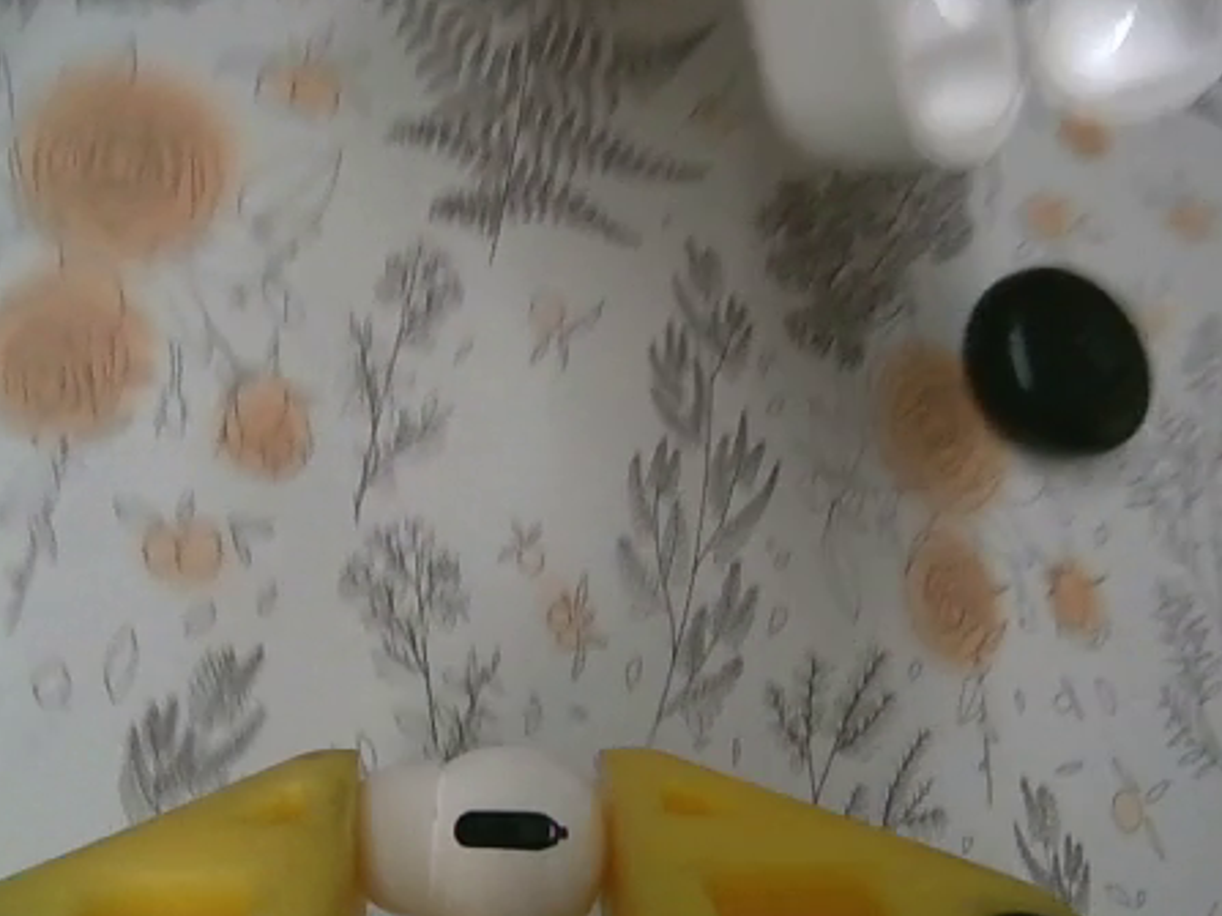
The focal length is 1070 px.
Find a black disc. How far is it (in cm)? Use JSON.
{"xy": [1059, 362], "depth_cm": 25.0}
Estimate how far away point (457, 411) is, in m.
0.215
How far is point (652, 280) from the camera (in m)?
0.240
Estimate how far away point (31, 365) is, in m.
0.189
